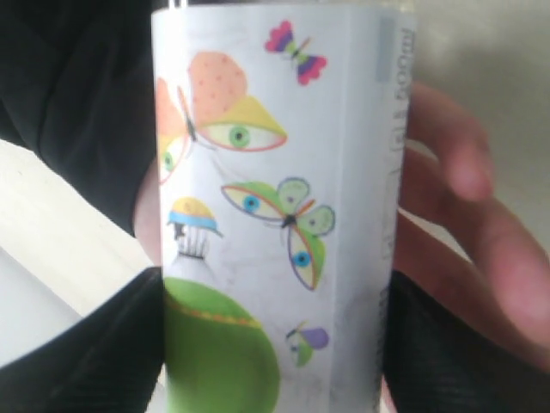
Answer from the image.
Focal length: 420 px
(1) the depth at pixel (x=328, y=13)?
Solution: 7.0 centimeters or so.
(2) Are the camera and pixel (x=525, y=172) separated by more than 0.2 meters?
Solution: no
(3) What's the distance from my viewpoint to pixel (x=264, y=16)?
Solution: It's 7.0 centimeters away.
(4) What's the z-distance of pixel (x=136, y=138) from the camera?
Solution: It's about 17.4 centimeters away.
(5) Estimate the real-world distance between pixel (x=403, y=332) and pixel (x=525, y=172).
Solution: Roughly 10.1 centimeters.
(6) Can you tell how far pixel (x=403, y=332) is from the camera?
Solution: Its depth is about 9.7 centimeters.
